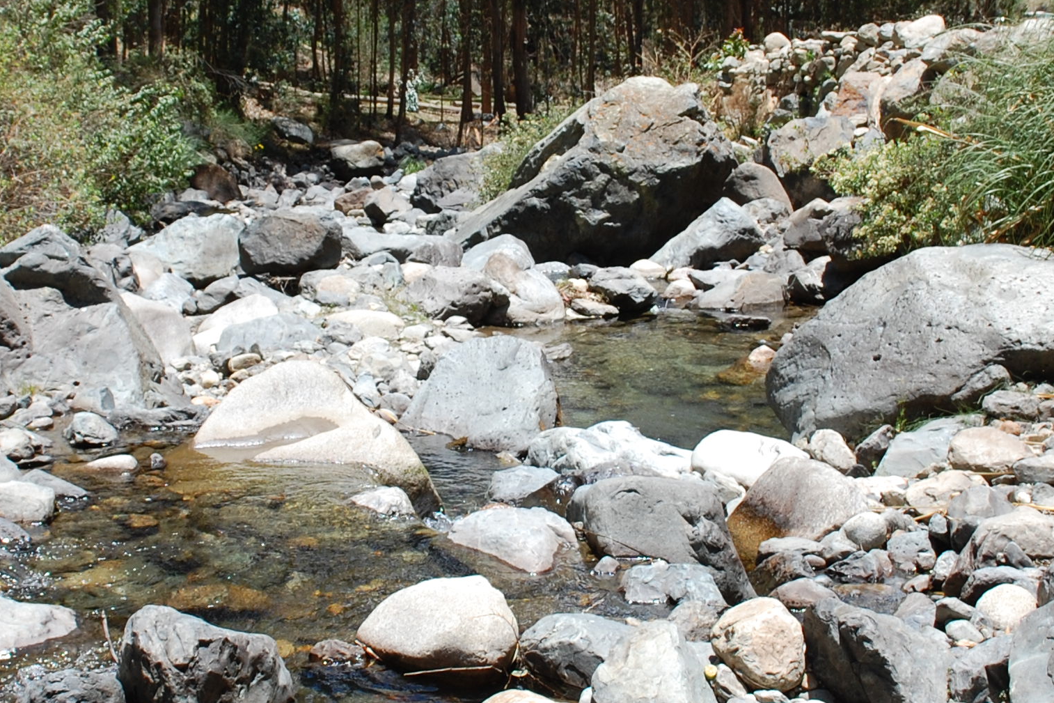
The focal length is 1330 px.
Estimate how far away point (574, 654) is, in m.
4.453
